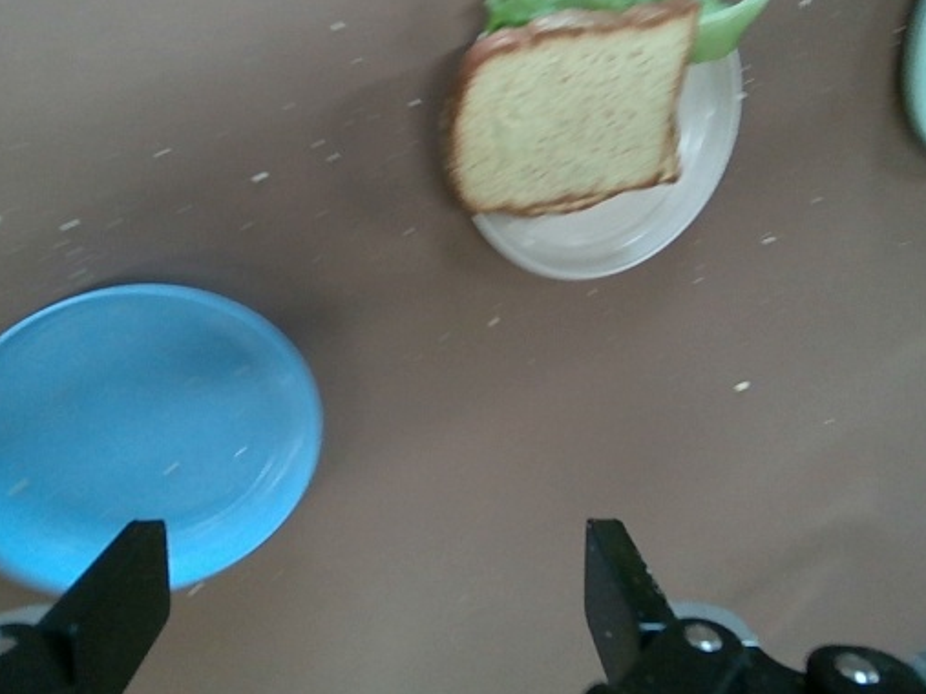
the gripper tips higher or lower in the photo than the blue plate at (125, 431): lower
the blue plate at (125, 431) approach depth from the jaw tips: 9.5 inches
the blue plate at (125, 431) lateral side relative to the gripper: left
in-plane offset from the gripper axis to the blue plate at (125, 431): left by 6.5 inches; down by 2.2 inches
